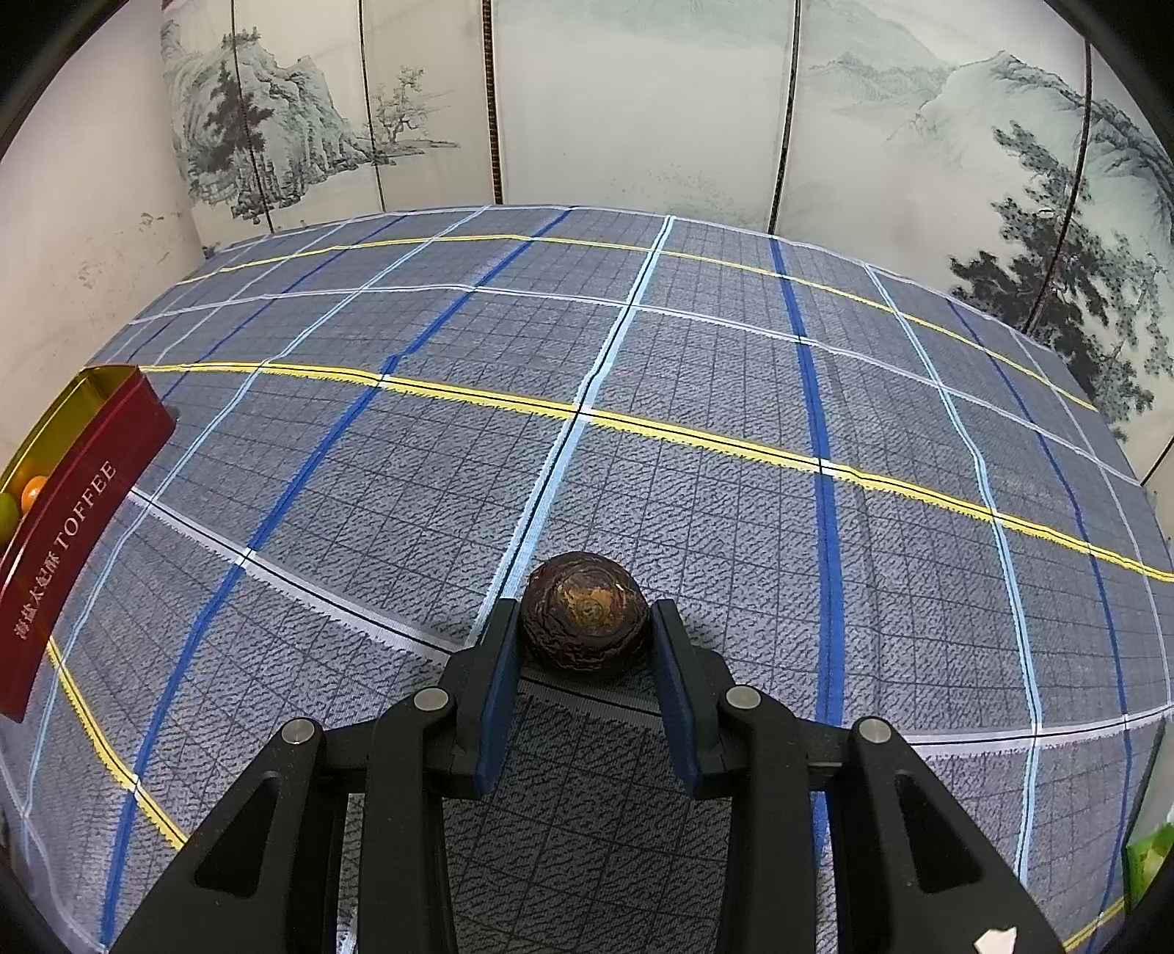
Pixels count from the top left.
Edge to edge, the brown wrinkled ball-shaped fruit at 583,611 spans 32 millimeters.
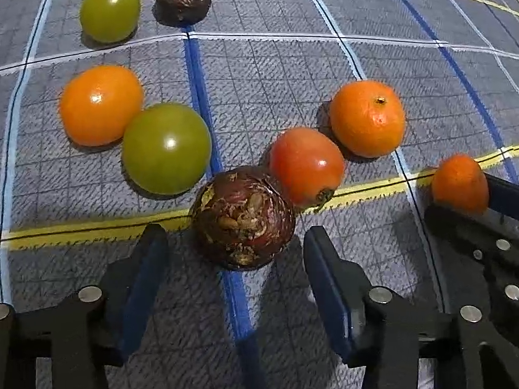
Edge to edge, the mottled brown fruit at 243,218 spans 37 millimeters.
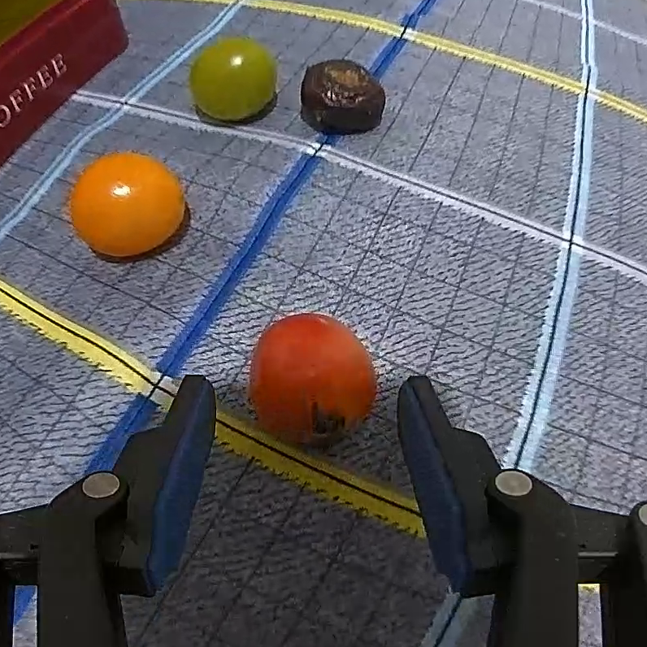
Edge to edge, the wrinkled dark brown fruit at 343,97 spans 35 millimeters.
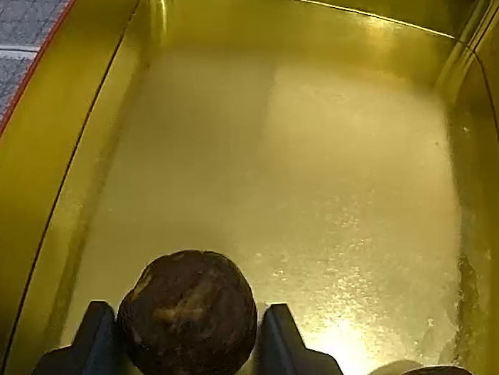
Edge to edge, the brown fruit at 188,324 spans 37 millimeters.
